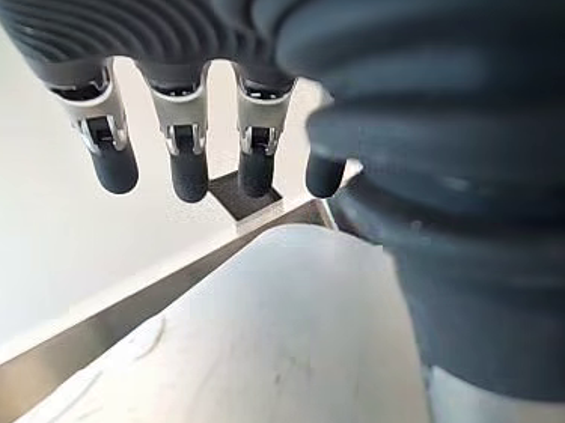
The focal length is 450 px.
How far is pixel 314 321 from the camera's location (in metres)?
0.104

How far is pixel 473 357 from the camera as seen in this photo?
0.064m

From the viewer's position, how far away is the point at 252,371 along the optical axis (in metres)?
0.100

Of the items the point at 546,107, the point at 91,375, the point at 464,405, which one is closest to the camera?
the point at 546,107

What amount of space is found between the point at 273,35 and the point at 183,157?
122mm

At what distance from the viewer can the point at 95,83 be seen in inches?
4.82

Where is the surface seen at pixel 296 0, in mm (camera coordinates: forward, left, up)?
(58, -2, 27)

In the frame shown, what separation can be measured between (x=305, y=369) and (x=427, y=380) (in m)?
0.033

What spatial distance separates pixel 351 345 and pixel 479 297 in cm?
4.9

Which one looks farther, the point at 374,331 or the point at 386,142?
the point at 374,331

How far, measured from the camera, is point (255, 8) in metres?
0.062

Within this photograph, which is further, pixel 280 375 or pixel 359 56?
pixel 280 375

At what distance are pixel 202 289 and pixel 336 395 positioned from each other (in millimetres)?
44

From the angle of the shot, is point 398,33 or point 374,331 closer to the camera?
point 398,33

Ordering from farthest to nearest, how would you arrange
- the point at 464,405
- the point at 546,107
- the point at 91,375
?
the point at 91,375 → the point at 464,405 → the point at 546,107

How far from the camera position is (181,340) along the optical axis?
10.3 cm

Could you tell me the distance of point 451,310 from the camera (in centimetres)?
6.3

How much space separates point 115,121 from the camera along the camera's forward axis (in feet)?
0.486

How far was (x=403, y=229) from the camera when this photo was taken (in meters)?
0.061

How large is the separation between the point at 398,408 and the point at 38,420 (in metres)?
0.071

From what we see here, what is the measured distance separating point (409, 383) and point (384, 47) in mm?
76

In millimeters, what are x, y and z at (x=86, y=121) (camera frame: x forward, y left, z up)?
(145, 62, 29)

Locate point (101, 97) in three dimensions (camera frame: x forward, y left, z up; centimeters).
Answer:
(13.4, 5.3, 3.4)
